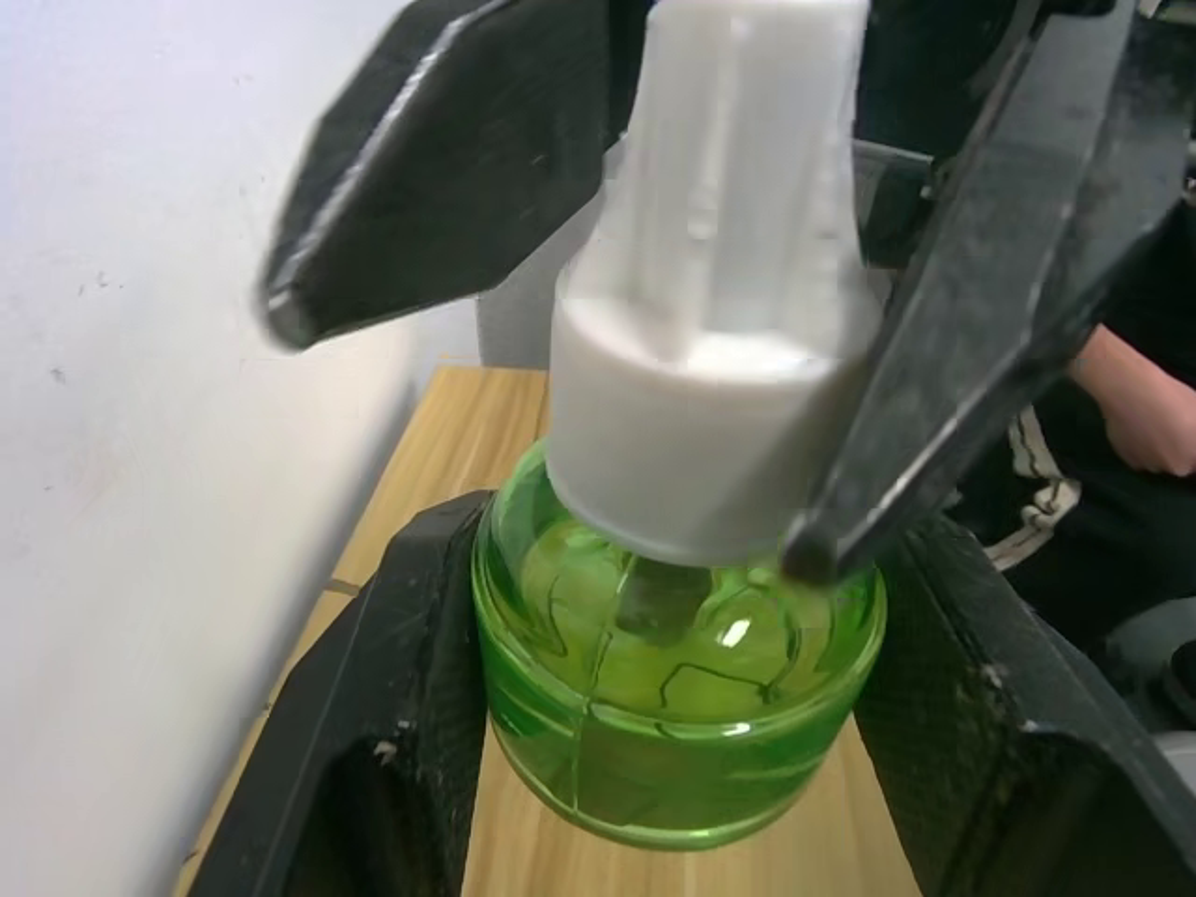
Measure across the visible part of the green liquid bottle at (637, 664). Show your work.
Real size ≈ 3.6 cm
Opposite edges: (475, 603), (832, 739)
Apparent size = sqrt((832 - 475)^2 + (739 - 603)^2) = 382 px
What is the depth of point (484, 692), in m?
0.075
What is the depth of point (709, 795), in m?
0.069
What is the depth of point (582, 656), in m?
0.065
